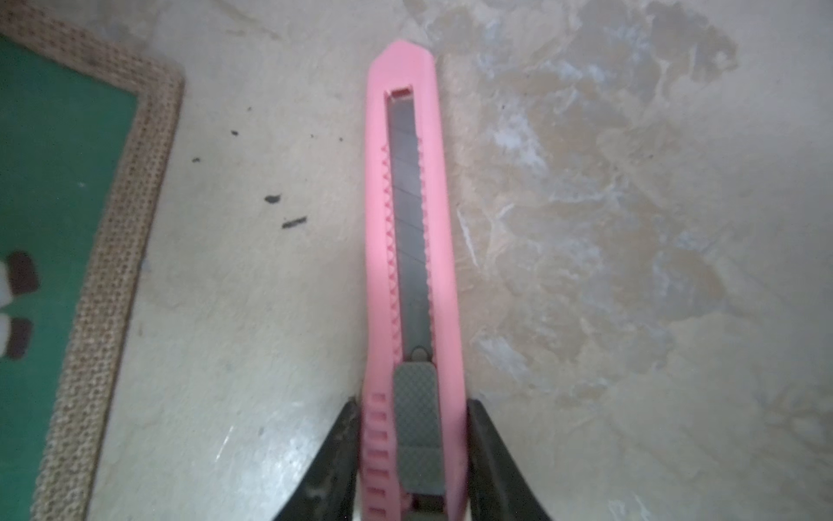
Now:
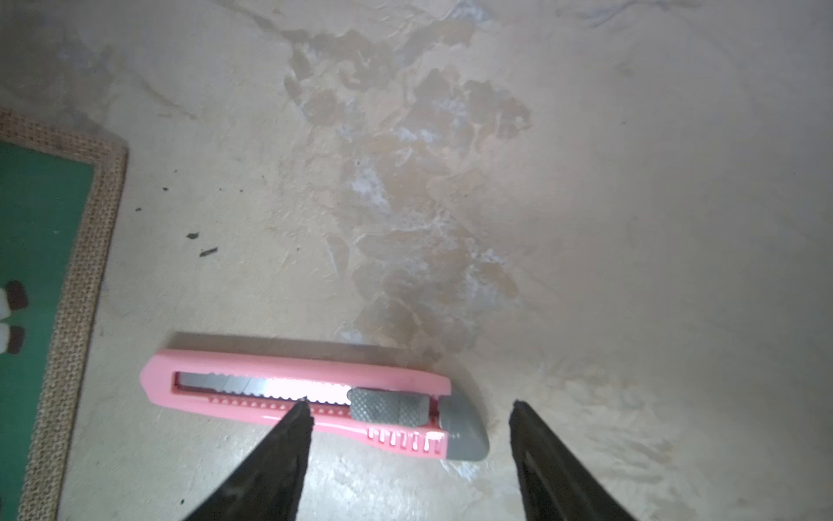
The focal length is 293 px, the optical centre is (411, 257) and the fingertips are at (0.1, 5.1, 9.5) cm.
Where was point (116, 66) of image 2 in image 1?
out of view
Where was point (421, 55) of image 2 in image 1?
out of view
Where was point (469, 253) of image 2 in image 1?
[656, 236]
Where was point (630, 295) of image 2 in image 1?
out of view
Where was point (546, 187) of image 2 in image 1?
[761, 149]
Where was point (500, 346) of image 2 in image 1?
[701, 366]
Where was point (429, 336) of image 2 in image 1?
[603, 349]
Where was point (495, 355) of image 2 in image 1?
[695, 379]
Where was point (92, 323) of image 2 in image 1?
[128, 317]
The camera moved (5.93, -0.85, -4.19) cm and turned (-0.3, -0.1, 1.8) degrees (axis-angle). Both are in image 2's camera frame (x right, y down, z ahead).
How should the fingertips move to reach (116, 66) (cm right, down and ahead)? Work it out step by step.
In image 1: out of view, so can't triangulate
Estimated depth ≈ 15.2 cm
Right of the camera ≈ -15.4 cm
Down from the camera ≈ -9.3 cm
From the fingertips = (right, down, depth) - fingertips = (-15.4, -9.3, 15.2) - (0.1, 5.1, 9.5) = (-15.5, -14.4, 5.7) cm
If I closed now, would that point be between the fingertips? no
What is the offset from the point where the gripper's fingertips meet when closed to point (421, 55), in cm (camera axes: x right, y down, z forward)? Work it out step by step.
In image 1: out of view, so can't triangulate
Estimated depth ≈ 15.3 cm
Right of the camera ≈ 0.5 cm
Down from the camera ≈ -9.8 cm
From the fingertips = (right, down, depth) - fingertips = (0.5, -9.8, 15.3) - (0.1, 5.1, 9.5) = (0.4, -14.9, 5.8) cm
If I closed now, would that point be between the fingertips? no
